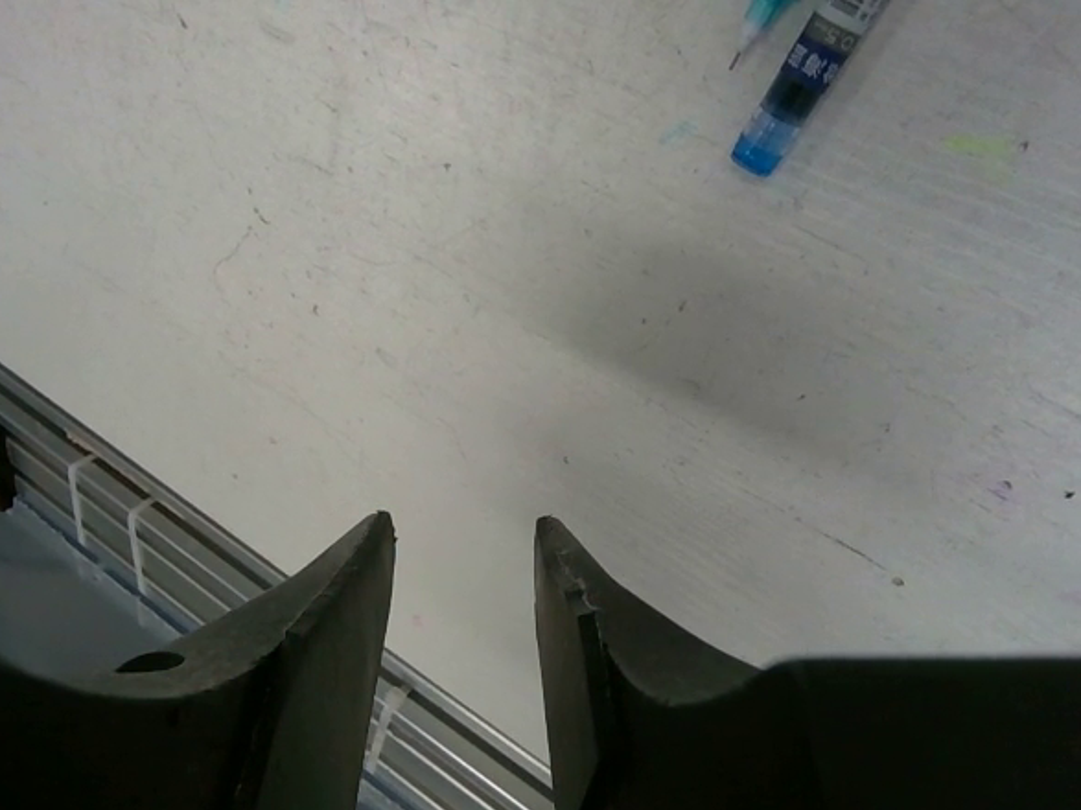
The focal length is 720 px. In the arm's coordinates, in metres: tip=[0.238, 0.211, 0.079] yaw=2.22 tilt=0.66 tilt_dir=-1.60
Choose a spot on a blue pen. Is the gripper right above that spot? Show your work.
Blue pen: pixel (825, 45)
Spot straight below the gripper: (592, 416)
Gap right in the image ≈ 0.044 m
Gap up in the image ≈ 0.090 m
Image right, in the arm's axes = (cos(yaw), sin(yaw)) = (cos(2.22), sin(2.22)) = (-0.605, 0.797)
Image up, in the arm's axes = (-sin(yaw), cos(yaw)) = (-0.797, -0.605)
Move = gap right · image right + gap up · image up = 0.044 · (-0.605, 0.797) + 0.090 · (-0.797, -0.605) = (-0.098, -0.019) m
Target = tip + move = (0.238, 0.211) + (-0.098, -0.019) = (0.140, 0.192) m
Length of the move = √((-0.098)² + (-0.019)²) = 0.100 m
Lined up (within 0.02 m)? 0.100 ≥ 0.02, so no
